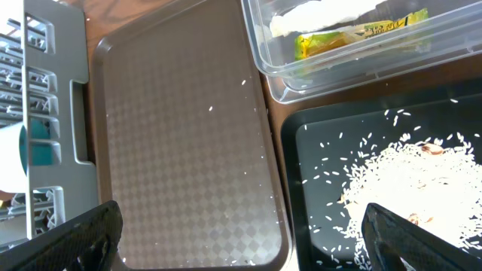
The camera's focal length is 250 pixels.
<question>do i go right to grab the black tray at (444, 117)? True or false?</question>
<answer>True.</answer>
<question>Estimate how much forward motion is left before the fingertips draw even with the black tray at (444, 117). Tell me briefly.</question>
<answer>The black tray at (444, 117): 16 cm.</answer>
